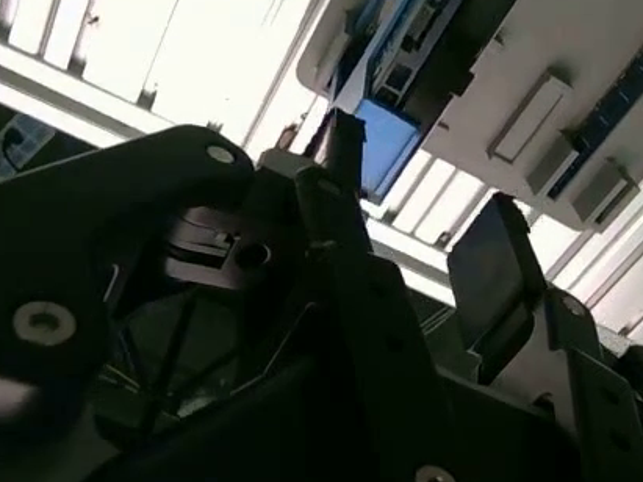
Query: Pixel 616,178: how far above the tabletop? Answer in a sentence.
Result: It's 2.5cm up.
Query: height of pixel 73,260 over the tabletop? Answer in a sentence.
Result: It's 27.6cm up.
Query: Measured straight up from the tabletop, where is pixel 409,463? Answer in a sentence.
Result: It's 29.5cm up.
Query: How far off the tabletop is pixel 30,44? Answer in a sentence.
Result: Its height is 0.0cm.
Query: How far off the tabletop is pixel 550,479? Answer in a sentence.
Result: It's 28.6cm up.
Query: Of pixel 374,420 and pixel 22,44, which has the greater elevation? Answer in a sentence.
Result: It's pixel 374,420.
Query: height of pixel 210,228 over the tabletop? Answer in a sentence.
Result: It's 24.9cm up.
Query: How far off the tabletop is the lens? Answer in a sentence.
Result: It's 33.8cm up.
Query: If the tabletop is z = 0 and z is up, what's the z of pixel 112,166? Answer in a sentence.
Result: Its height is 25.3cm.
